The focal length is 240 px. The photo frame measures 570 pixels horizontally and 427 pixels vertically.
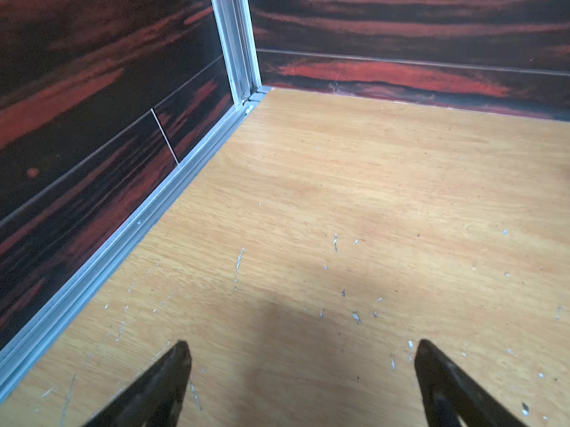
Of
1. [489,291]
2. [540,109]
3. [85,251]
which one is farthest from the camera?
[540,109]

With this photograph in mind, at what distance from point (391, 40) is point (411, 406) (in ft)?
1.299

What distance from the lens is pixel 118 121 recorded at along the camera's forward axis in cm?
26.6

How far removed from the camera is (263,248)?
8.33 inches

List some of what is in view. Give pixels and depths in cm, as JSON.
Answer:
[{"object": "aluminium rail", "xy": [114, 255], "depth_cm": 27.6}]

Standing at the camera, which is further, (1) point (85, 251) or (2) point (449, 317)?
(1) point (85, 251)

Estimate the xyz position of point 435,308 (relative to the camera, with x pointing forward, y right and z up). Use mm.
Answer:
(166, 107, -63)

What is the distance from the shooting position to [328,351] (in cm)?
15.6

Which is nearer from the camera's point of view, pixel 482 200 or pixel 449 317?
pixel 449 317

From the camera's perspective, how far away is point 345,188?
0.823ft

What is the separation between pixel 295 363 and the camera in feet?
0.509

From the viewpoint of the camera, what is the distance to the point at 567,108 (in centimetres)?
30.0

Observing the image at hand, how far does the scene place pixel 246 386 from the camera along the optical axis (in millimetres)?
150

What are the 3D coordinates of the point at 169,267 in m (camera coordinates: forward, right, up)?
(0.210, -0.099, -0.043)

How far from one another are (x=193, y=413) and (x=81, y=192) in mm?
227

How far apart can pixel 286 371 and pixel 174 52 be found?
357 millimetres

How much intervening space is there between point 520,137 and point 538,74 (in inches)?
3.45

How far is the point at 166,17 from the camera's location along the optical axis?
11.36 inches
